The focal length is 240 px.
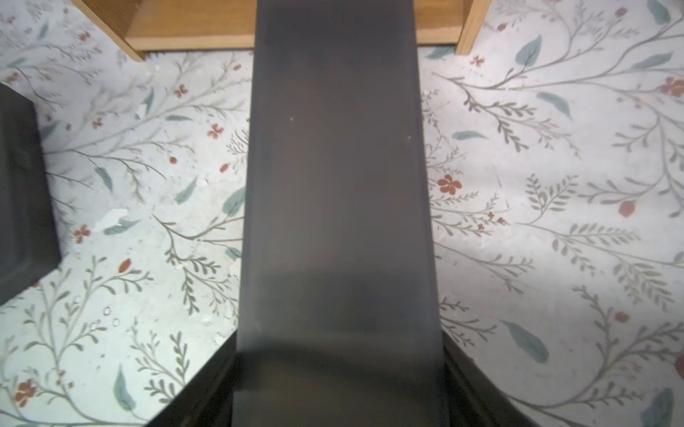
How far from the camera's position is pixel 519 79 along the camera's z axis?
0.600ft

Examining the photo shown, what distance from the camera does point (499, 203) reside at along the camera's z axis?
6.29 inches

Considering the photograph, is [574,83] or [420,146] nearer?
[420,146]

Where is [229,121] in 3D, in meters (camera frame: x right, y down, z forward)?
(-0.097, -0.074, 0.212)

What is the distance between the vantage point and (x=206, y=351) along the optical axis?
0.16 meters

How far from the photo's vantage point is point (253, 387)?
76 mm

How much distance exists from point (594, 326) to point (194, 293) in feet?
0.82

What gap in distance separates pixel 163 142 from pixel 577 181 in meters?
0.32

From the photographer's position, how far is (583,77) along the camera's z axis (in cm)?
17.6

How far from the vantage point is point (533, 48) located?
189 millimetres

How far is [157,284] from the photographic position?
0.584ft

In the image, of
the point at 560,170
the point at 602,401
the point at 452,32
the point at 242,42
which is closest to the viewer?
the point at 602,401

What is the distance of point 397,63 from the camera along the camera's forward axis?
0.321 ft

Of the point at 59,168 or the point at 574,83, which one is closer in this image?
the point at 574,83

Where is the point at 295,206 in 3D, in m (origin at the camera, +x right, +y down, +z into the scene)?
(-0.016, -0.002, 0.088)

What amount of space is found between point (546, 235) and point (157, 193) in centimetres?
28.8

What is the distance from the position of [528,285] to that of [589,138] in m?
0.11

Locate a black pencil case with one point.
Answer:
(23, 196)
